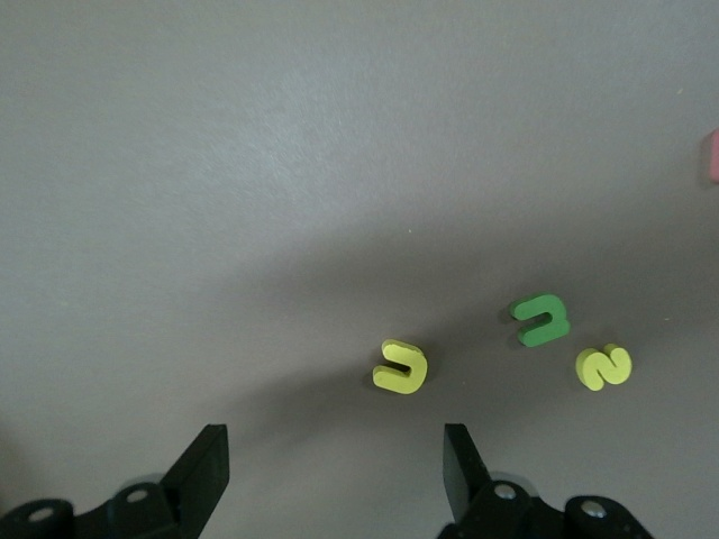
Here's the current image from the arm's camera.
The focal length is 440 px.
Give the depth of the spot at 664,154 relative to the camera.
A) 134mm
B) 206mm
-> B
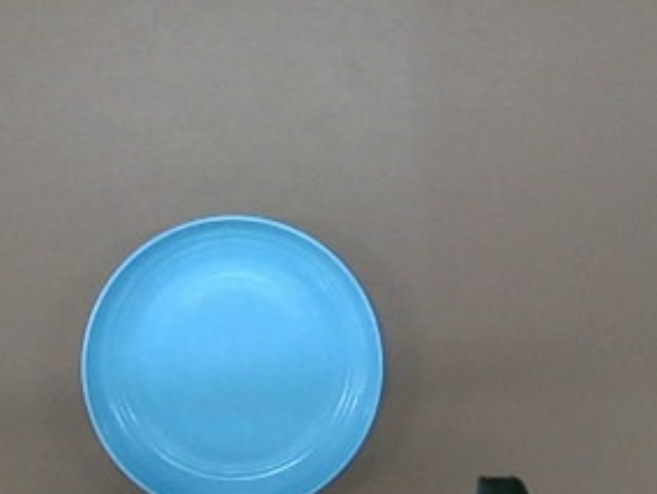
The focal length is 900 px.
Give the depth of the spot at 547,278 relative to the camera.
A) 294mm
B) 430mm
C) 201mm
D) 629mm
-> D
